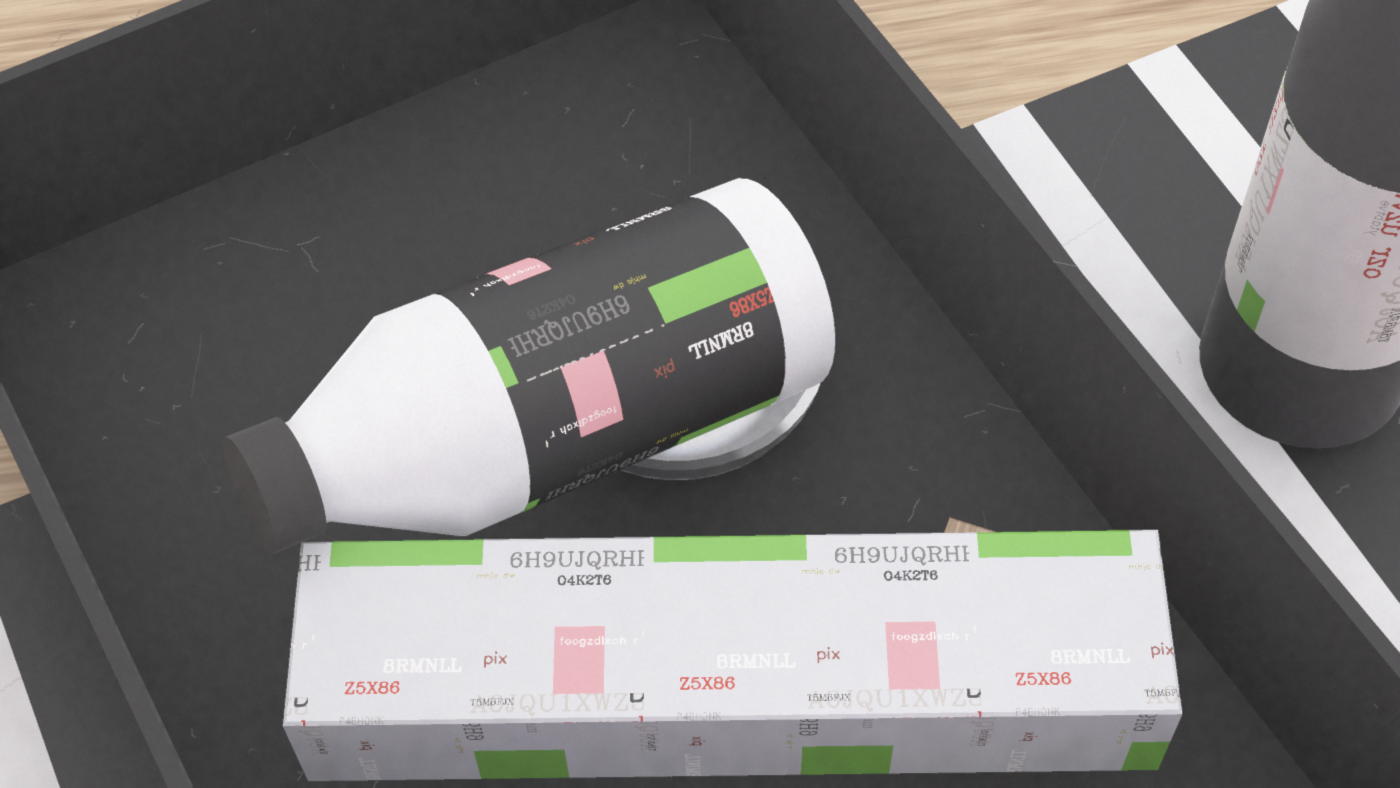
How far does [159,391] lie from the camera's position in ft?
2.07

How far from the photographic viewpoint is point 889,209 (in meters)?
0.65

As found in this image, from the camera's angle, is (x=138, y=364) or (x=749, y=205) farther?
(x=138, y=364)

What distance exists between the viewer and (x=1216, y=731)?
1.870 feet

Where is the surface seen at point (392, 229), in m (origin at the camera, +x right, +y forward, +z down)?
(-0.094, 0.664, -0.050)

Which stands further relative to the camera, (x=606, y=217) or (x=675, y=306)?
(x=606, y=217)

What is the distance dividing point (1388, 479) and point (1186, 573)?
0.266 ft

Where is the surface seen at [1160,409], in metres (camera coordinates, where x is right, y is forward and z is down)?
(0.116, 0.548, 0.004)

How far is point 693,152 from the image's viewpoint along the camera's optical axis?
680mm

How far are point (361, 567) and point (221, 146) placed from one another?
203 mm

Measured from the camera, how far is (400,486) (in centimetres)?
51.1

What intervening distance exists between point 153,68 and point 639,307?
7.47 inches

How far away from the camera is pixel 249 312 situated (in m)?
0.65

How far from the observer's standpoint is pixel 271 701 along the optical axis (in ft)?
1.89

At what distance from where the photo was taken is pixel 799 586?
51.0 centimetres

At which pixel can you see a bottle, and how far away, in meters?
[548,374], 0.516 meters

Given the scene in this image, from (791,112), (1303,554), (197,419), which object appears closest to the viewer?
(1303,554)

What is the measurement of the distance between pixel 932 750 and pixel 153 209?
0.31 m
